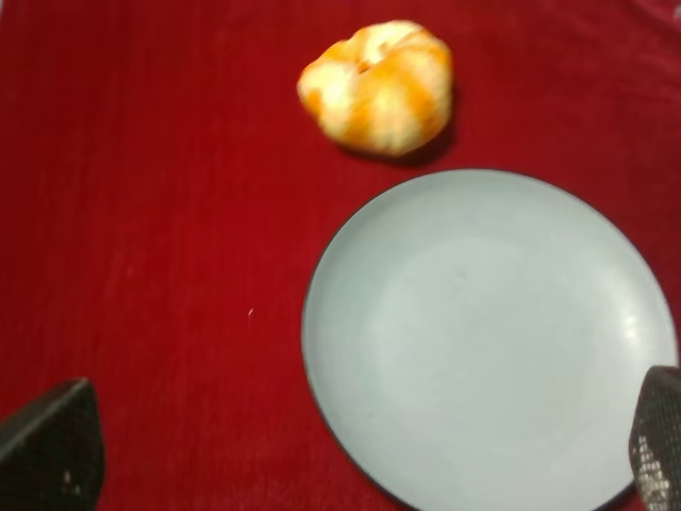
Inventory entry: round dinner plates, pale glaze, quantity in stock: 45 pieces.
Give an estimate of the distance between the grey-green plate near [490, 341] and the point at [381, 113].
6.4in
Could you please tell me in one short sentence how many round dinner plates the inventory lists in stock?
The inventory lists 45 pieces in stock.
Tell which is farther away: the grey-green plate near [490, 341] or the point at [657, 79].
The point at [657, 79]
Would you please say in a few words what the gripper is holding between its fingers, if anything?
Nothing at all
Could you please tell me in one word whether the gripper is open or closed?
Open
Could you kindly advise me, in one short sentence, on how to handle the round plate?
Please lift it gently by its rim and keep it level.
